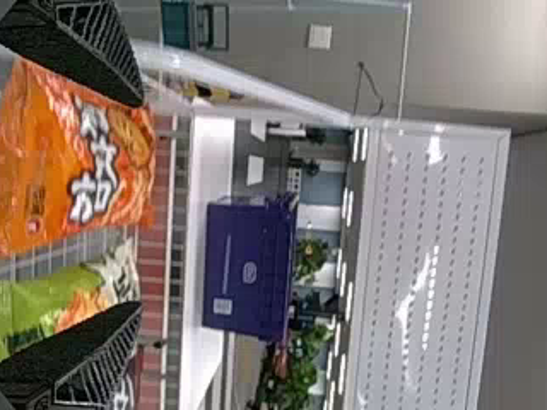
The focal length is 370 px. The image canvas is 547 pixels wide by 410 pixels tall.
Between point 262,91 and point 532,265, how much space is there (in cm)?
265.1

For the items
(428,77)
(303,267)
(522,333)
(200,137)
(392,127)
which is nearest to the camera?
(392,127)

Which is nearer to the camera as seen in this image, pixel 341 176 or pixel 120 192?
pixel 120 192

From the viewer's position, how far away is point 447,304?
1.670ft

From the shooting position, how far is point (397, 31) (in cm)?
199.1

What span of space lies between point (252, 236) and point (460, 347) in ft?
3.04

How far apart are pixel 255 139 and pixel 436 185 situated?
6.96m

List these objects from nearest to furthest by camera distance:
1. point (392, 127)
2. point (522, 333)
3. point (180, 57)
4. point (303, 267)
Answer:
point (180, 57) → point (392, 127) → point (522, 333) → point (303, 267)

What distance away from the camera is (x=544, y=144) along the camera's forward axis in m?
2.28

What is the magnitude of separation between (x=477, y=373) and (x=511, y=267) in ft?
8.17

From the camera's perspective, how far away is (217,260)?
1412 mm

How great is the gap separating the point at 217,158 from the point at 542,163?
6.998 feet

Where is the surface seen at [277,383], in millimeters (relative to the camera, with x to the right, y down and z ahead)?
(119, 4568, 9455)

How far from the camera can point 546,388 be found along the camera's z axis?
6.850 feet

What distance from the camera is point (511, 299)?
8.294 feet

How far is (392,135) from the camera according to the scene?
0.49 m

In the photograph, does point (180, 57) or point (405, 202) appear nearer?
point (180, 57)

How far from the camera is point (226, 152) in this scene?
157.1 centimetres

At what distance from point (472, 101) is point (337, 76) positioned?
2.509ft

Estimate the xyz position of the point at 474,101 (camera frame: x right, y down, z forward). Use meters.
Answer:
(1.118, -0.577, 1.990)

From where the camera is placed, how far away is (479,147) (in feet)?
1.58

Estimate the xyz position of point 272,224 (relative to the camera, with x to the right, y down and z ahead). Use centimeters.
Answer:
(-0.1, 7.1, 134.6)

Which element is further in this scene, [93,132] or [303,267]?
[303,267]
